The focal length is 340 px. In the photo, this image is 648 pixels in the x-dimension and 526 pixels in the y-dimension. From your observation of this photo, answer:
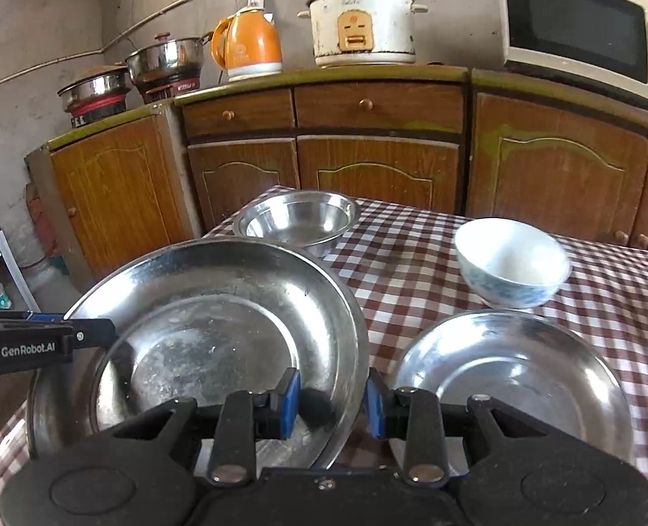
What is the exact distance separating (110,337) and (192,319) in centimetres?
5.6

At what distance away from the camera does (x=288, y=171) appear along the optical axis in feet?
2.642

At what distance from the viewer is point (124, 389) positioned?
0.162 metres

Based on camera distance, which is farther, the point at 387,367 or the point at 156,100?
the point at 156,100

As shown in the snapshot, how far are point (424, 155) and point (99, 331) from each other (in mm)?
646

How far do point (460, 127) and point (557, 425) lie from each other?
560 mm

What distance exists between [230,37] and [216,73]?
26.3 centimetres

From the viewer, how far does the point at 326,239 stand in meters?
0.395

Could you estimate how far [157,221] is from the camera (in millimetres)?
978

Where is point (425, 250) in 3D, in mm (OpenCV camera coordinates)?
(135, -18, 433)

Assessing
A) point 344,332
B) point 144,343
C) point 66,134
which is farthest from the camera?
point 66,134

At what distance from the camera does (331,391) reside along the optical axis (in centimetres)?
14.1

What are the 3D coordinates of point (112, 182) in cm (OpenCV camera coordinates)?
(-64.2, -26.1, 86.5)

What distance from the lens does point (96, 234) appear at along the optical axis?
0.918 meters

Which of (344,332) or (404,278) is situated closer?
(344,332)

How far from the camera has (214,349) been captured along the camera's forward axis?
0.179 meters

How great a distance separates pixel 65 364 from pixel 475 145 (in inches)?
27.03

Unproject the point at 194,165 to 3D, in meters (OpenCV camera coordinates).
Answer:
(-0.384, -0.297, 0.924)

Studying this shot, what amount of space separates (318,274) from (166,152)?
913 millimetres

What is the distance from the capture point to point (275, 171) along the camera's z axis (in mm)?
818

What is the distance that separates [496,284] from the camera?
0.277 m

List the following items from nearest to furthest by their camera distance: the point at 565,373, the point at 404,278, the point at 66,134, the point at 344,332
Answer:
the point at 344,332 < the point at 565,373 < the point at 404,278 < the point at 66,134

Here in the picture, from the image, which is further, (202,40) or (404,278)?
(202,40)
